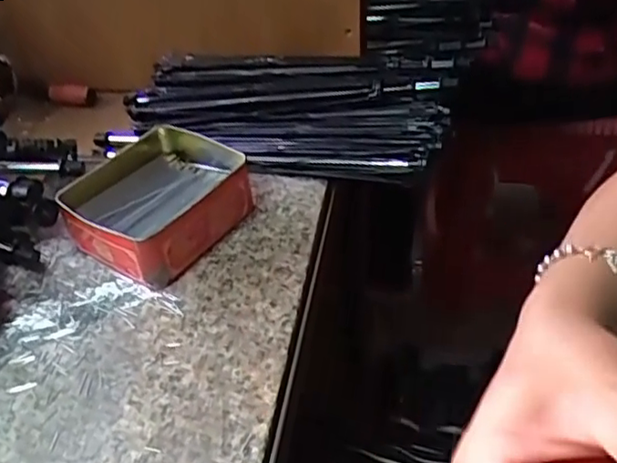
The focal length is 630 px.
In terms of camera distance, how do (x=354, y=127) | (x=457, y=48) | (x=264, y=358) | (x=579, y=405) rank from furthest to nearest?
(x=457, y=48)
(x=354, y=127)
(x=264, y=358)
(x=579, y=405)

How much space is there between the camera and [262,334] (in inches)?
16.35

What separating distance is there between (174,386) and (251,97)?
0.919 ft

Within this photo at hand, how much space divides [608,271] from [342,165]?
0.890 ft

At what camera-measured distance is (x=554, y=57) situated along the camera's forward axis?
869 millimetres

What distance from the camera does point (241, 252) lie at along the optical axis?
0.475m

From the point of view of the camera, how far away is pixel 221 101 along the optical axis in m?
0.563

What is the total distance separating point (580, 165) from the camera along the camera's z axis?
1.269 metres

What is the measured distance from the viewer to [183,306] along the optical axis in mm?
438

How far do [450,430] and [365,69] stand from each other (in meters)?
0.794

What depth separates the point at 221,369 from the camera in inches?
15.60

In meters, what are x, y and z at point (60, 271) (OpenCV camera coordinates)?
(-0.185, 0.030, 0.470)

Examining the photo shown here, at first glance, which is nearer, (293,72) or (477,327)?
(293,72)

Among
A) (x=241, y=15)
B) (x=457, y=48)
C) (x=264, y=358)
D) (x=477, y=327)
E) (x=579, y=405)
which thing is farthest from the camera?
(x=477, y=327)

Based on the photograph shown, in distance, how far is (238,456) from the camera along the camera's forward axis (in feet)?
1.149

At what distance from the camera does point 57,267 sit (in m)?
0.472

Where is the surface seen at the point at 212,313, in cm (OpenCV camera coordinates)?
(-6.6, 5.6, 43.2)

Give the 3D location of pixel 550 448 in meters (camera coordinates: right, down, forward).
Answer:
(0.079, 0.070, 0.204)

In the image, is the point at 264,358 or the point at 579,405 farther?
the point at 264,358

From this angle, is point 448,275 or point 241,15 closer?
point 241,15

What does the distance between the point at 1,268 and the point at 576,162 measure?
109.2 centimetres

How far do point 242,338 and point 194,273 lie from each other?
7.5 cm

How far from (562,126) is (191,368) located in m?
0.862
